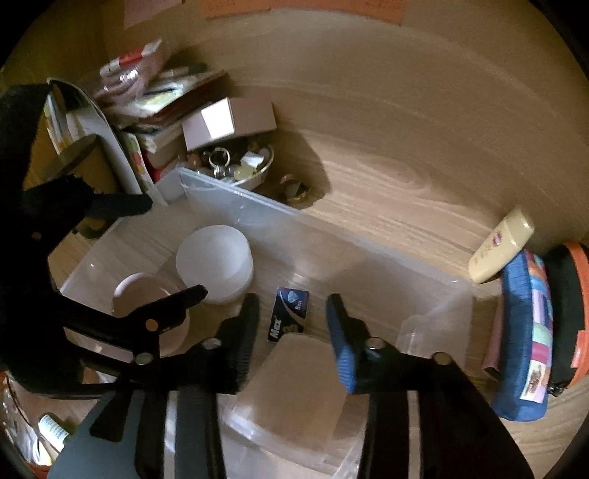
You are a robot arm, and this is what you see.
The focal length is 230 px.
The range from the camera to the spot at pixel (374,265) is 5.9 in.
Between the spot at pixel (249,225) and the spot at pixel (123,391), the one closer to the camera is the spot at pixel (123,391).
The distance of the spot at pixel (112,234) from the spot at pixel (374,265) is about 11.9 in.
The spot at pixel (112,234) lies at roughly 9.0 in from the camera.
